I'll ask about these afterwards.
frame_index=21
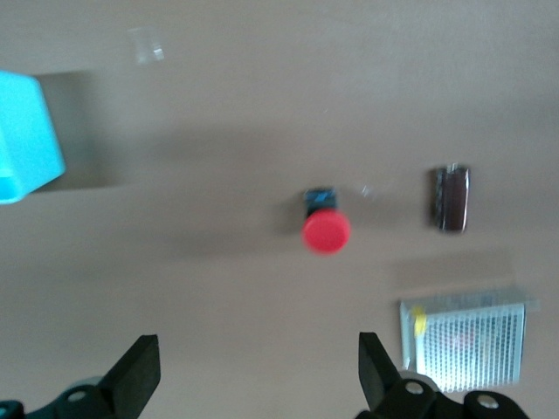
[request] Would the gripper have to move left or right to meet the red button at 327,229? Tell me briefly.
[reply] That's right.
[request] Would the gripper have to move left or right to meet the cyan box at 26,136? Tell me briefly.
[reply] The answer is left.
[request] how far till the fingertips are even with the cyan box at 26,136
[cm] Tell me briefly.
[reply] The cyan box at 26,136: 14.0 cm.
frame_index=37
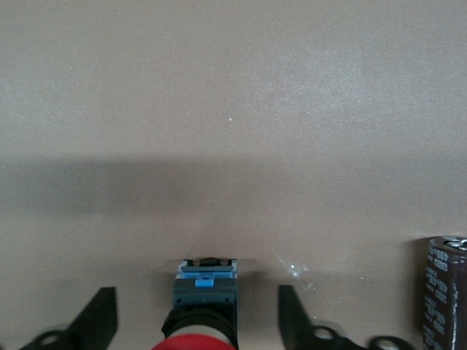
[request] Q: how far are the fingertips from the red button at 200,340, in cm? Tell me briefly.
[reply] 5.6 cm away.
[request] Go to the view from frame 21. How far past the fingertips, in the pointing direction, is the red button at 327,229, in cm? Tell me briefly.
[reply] Roughly 11.9 cm ahead of the tips.
